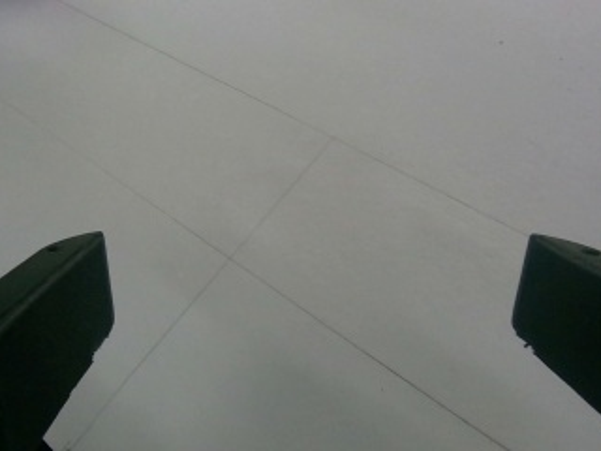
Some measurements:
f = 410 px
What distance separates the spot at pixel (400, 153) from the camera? approx. 230 mm
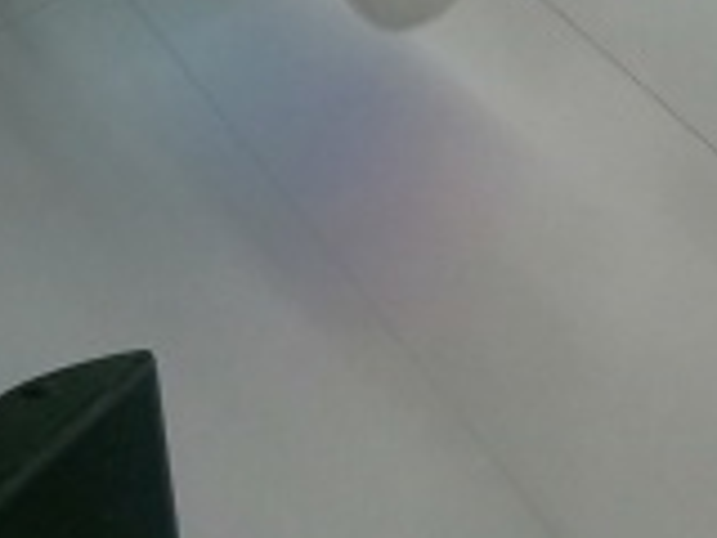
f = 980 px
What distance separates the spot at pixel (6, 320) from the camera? approx. 260 mm
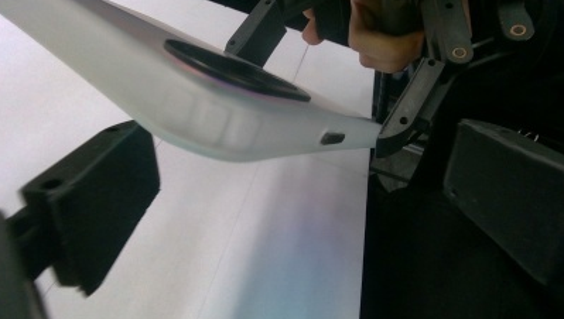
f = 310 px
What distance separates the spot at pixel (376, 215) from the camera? approx. 317 mm
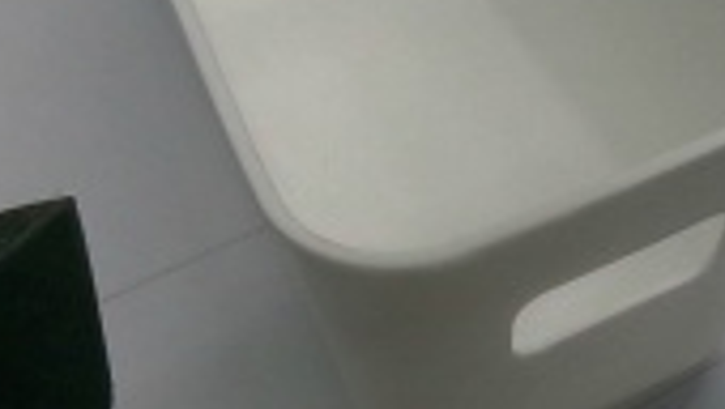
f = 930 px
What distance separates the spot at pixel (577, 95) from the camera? approx. 247 mm
